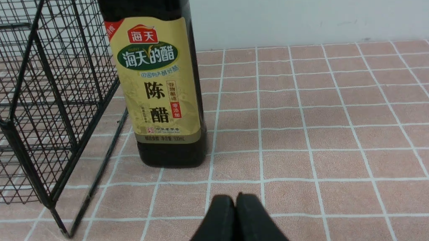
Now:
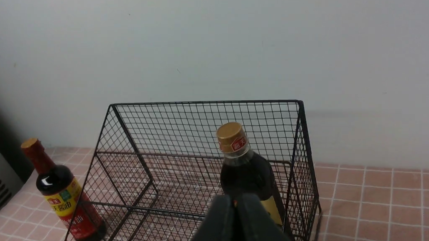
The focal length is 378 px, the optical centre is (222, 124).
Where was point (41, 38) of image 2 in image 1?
out of view
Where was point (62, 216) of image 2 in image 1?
out of view
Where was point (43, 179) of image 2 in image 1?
out of view
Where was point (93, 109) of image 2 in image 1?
out of view
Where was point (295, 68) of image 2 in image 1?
out of view
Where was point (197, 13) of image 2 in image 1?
out of view
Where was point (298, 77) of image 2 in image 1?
out of view
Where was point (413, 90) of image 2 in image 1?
out of view
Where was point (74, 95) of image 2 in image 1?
out of view
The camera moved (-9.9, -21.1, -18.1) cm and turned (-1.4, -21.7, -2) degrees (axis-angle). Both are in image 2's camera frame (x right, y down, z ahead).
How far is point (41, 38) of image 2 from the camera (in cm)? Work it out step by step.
Match in image 1: out of view, so can't triangulate
Depth ≈ 87.5 cm
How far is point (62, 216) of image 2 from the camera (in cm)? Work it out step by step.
Match in image 1: out of view, so can't triangulate
Depth ≈ 73.6 cm
